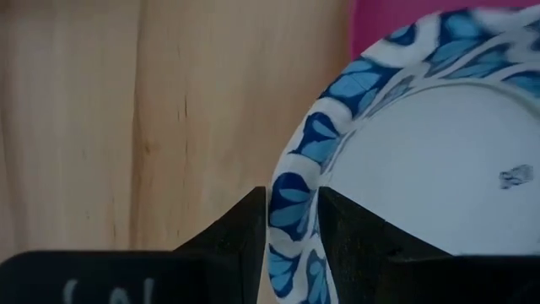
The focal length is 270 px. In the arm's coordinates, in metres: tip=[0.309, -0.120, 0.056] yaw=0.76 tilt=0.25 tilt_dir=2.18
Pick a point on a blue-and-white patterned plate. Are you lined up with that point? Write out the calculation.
Blue-and-white patterned plate: pixel (417, 135)
Where the gripper would land: (297, 202)
Offset right in the picture: about 0.069 m
Offset up in the picture: about 0.024 m
Picture right, in the arm's axes = (cos(yaw), sin(yaw)) = (cos(0.76), sin(0.76)) = (0.725, 0.689)
Picture up, in the arm's axes = (-sin(yaw), cos(yaw)) = (-0.689, 0.725)
Move = offset right * picture right + offset up * picture up = 0.069 * (0.725, 0.689) + 0.024 * (-0.689, 0.725) = (0.033, 0.065) m
Goal = tip + move = (0.309, -0.120) + (0.033, 0.065) = (0.342, -0.055) m
Length of the move = sqrt(0.033^2 + 0.065^2) = 0.073 m
Lined up (within 0.02 m)? 0.073 >= 0.02, so no
